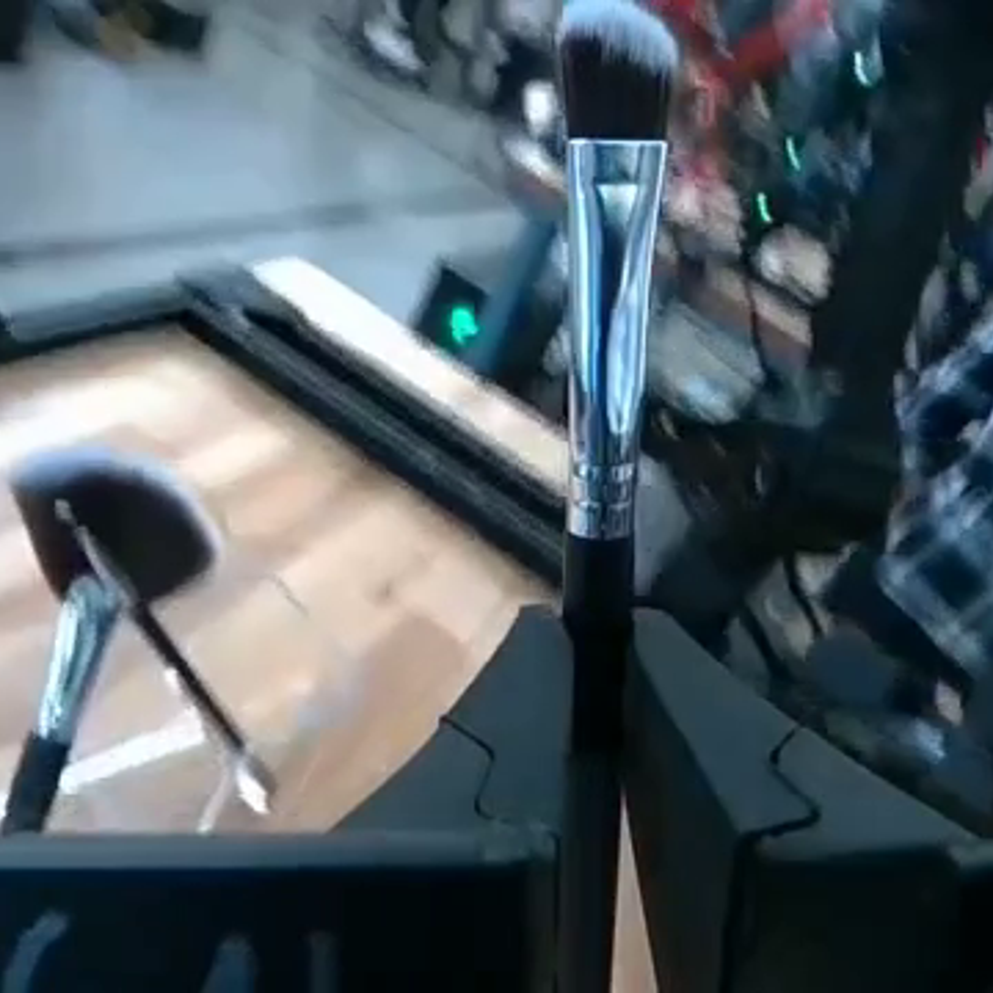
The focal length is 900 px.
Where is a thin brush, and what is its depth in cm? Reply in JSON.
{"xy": [613, 42], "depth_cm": 8.5}
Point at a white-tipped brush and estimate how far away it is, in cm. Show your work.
Location: (613, 111)
Edges: (558, 70), (674, 70)
Apparent size = 674 - 558 = 116 px
Real size ~ 1.1 cm
Depth = focal length * real size / apparent size = 900 * 1.1 / 116 = 8.5 cm
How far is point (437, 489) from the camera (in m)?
0.542
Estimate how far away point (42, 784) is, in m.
0.247
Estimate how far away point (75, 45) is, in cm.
327.5
